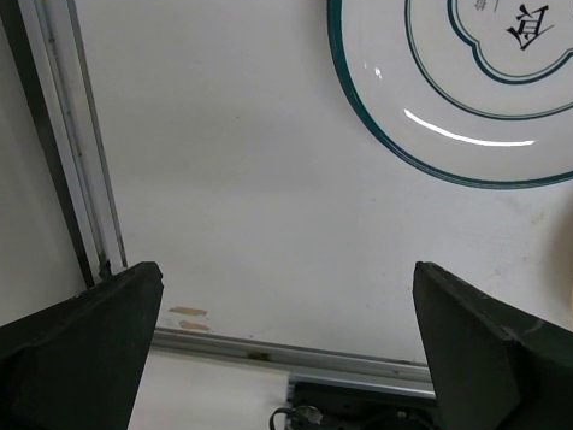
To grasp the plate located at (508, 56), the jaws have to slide right.
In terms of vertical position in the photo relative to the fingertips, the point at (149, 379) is further down.
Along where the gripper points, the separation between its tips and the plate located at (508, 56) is 129 millimeters.
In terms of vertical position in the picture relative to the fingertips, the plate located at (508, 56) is further up.
